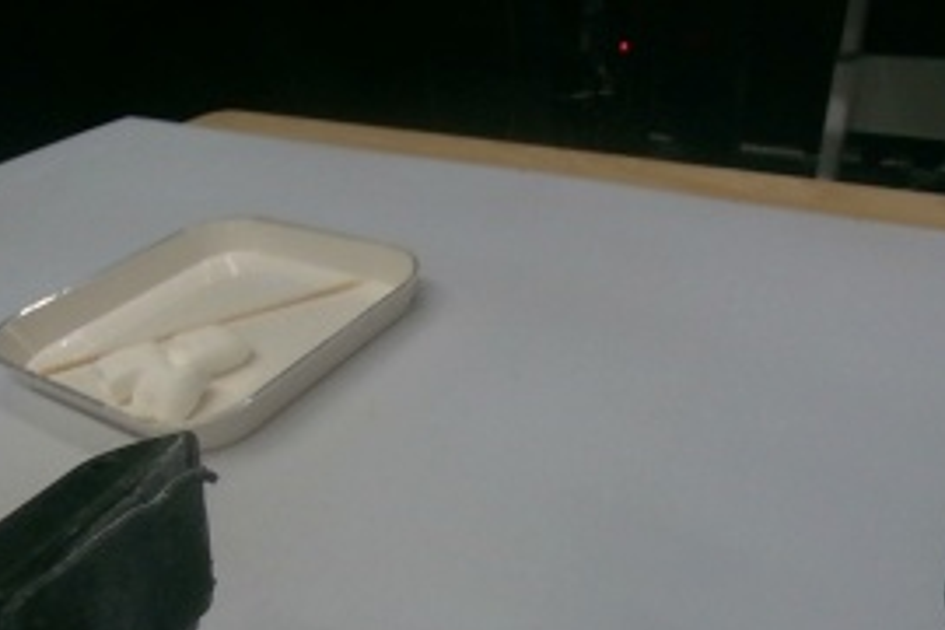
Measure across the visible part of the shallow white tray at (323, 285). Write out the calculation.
Actual size ≈ 15.7 cm
Opposite edges: (67, 404), (391, 246)
Apparent size = √((391 − 67)² + (404 − 246)²) = 360 px
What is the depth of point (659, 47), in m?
1.81
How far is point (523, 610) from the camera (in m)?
0.21
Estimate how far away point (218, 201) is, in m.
0.49
